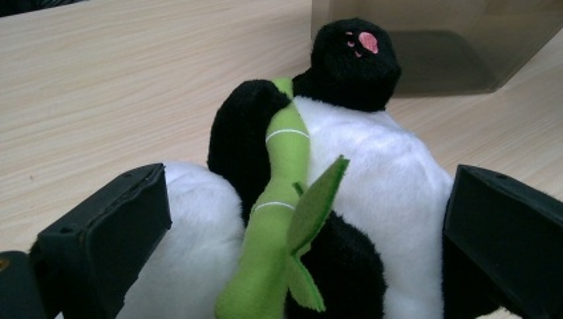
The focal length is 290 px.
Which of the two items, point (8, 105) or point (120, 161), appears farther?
point (8, 105)

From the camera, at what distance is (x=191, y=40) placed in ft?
1.16

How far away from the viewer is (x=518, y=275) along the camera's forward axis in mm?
66

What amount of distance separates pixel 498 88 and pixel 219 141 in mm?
308

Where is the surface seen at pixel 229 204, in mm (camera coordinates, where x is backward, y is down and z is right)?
(-119, 18, -22)

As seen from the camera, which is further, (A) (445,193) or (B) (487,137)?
(B) (487,137)

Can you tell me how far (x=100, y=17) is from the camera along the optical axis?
15.08 inches

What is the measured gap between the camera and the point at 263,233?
0.297 ft

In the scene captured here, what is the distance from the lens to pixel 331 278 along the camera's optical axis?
97 millimetres

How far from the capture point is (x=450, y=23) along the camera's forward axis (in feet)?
0.75

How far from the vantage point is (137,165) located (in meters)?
0.24

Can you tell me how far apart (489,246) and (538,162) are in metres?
0.25

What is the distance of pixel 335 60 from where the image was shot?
5.54 inches

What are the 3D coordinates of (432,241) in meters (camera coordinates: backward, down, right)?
(-0.114, 0.033, 0.060)

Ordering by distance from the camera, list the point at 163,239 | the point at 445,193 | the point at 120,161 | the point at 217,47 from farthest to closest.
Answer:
the point at 217,47, the point at 120,161, the point at 445,193, the point at 163,239

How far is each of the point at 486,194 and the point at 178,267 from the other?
0.09m

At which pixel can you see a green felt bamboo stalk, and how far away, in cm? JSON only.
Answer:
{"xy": [276, 219], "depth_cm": 9.4}

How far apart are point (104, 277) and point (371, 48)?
14.1 centimetres
